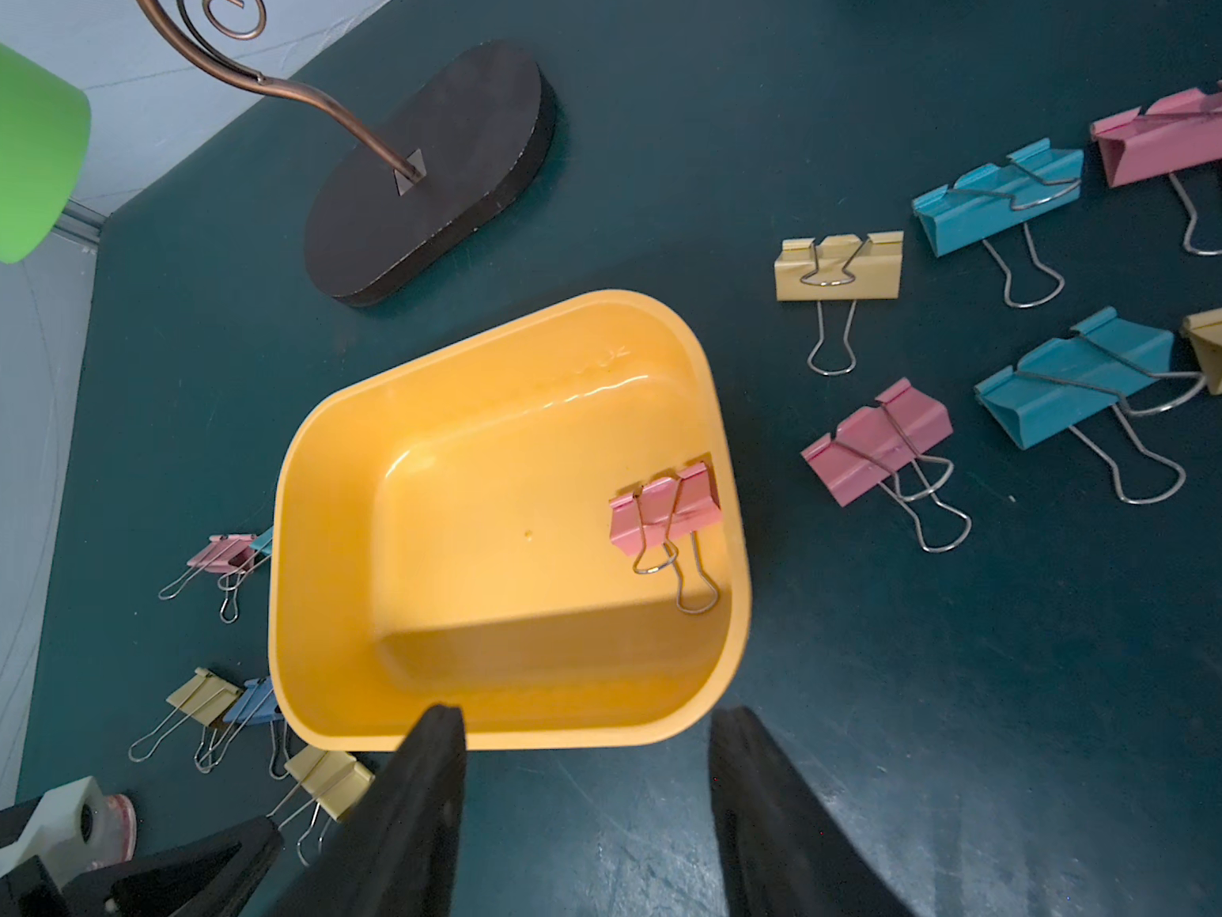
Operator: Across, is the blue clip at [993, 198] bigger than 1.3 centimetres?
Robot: yes
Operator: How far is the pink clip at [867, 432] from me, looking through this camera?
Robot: 22.5 centimetres
